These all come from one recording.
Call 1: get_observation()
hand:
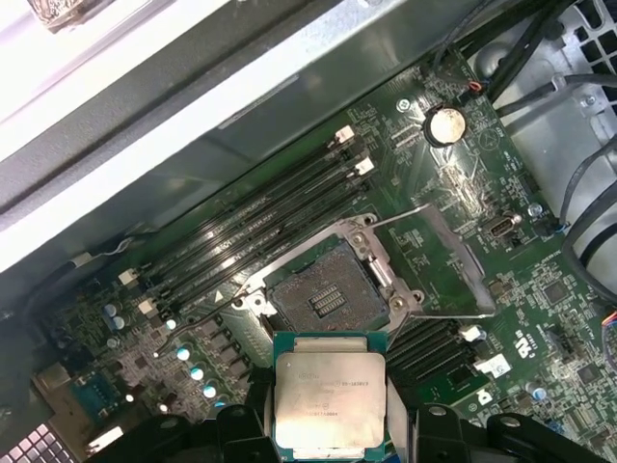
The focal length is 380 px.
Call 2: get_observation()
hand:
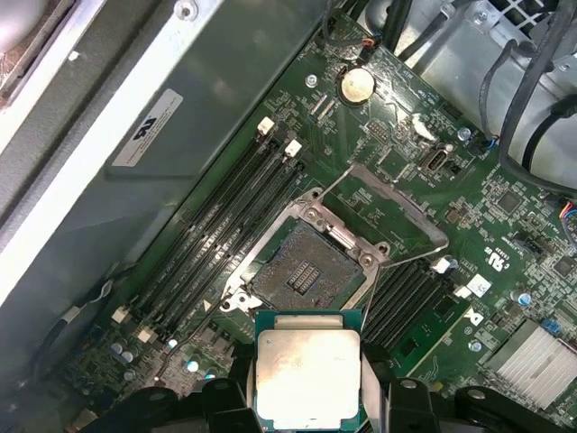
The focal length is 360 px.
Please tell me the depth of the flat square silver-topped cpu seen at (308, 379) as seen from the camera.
14.7 cm

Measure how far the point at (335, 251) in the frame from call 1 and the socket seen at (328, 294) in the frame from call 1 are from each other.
2.7 cm

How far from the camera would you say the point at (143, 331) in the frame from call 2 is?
22.2 cm

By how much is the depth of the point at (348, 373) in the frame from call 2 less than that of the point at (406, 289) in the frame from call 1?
7.2 cm

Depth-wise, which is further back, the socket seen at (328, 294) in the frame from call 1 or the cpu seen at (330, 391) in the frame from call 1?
The socket

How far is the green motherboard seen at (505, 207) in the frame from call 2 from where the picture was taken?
23.0 cm

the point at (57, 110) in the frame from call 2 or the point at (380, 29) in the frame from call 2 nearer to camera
The point at (57, 110) in the frame from call 2

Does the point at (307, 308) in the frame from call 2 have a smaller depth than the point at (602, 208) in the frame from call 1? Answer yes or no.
No

